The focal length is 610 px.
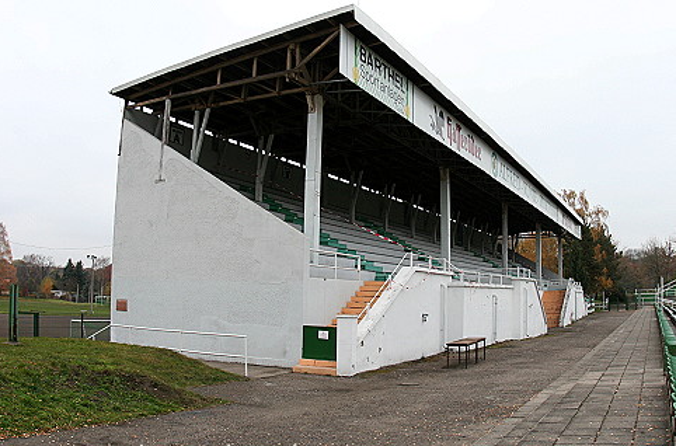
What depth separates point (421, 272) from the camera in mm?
19043

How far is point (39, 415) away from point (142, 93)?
50.1ft

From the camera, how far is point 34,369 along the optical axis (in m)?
9.92

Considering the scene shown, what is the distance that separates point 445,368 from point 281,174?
48.0ft

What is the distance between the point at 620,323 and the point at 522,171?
13.3m

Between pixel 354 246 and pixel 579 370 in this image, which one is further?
pixel 354 246

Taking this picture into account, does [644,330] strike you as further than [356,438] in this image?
Yes

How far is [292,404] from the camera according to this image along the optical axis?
11.3m

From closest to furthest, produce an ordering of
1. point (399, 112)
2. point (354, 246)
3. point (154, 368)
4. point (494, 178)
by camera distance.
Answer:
point (154, 368) → point (399, 112) → point (354, 246) → point (494, 178)

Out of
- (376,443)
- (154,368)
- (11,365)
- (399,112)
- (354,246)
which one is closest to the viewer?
(376,443)

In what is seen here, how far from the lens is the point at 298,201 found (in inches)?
1065

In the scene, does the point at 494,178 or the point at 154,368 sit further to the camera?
the point at 494,178

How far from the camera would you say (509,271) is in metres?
42.1

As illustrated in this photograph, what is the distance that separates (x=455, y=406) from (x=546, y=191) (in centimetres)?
3317

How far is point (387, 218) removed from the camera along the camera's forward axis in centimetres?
3696

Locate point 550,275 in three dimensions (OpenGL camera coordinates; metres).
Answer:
(18.94, -4.68, -53.51)

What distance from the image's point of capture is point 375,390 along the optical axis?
1300 centimetres

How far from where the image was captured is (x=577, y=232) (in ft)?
181

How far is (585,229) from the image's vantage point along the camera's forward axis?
216 ft

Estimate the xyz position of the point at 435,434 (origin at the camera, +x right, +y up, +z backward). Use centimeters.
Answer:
(135, -291, -842)

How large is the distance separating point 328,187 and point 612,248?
51.0 m

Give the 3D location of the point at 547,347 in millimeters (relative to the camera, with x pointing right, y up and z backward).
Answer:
(8320, -4919, -23878)

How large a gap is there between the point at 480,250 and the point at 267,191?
3150cm
